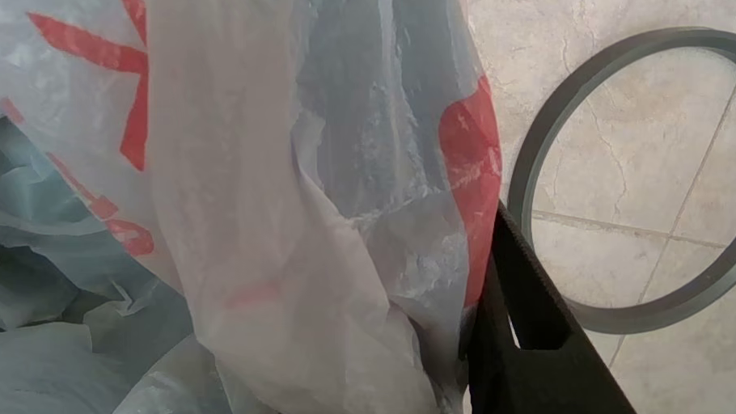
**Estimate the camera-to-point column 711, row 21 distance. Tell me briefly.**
Looking through the camera, point column 711, row 21 is about 36 cm away.

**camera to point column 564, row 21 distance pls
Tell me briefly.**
Looking through the camera, point column 564, row 21 is about 34 cm away.

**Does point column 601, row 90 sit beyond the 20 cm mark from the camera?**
Yep

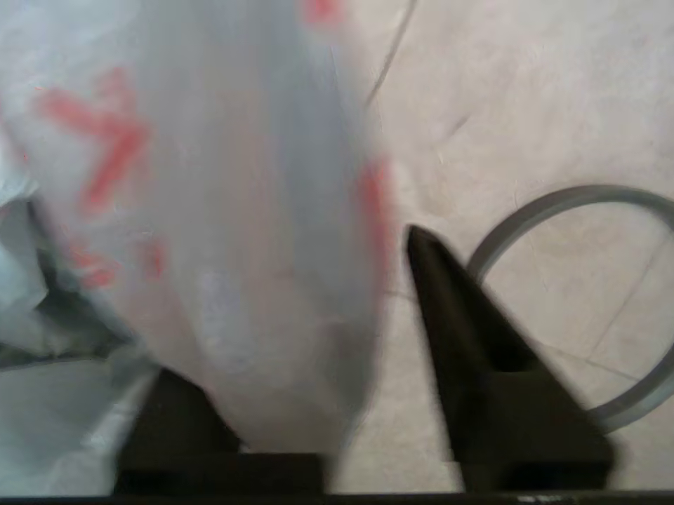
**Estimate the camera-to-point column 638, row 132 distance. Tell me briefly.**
Looking through the camera, point column 638, row 132 is about 37 cm away.

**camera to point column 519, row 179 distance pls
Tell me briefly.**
Looking through the camera, point column 519, row 179 is about 38 cm away.

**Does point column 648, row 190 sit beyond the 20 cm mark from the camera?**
Yep

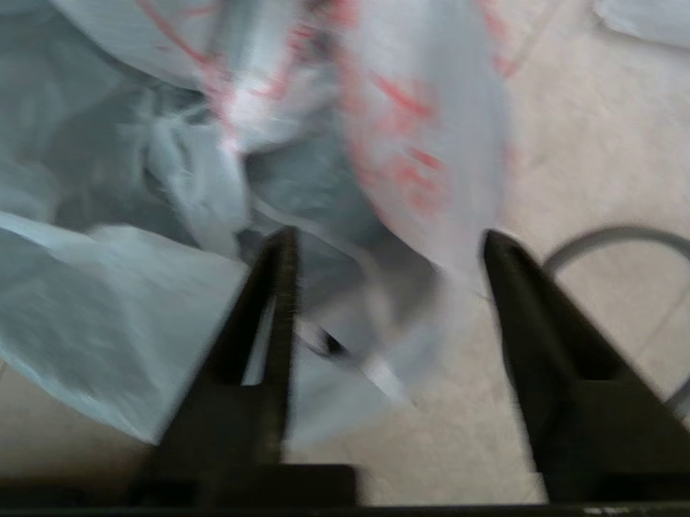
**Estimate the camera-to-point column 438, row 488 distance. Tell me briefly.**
Looking through the camera, point column 438, row 488 is about 55 cm away.

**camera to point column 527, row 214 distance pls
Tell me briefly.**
Looking through the camera, point column 527, row 214 is about 46 cm away.

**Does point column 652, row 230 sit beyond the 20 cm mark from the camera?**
Yep

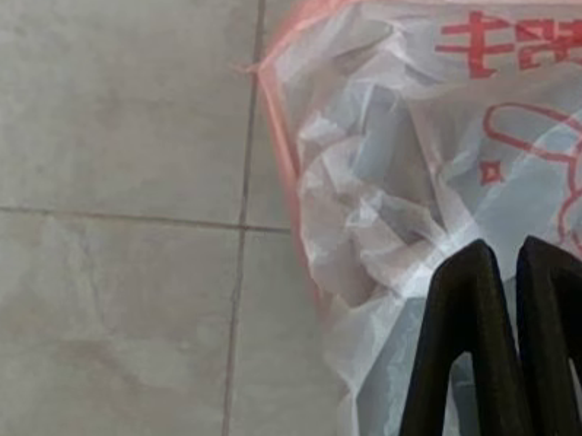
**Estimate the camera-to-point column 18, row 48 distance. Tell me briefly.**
Looking through the camera, point column 18, row 48 is about 54 cm away.

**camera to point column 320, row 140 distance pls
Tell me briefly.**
Looking through the camera, point column 320, row 140 is about 30 cm away.

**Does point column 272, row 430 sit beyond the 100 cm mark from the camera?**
Nope

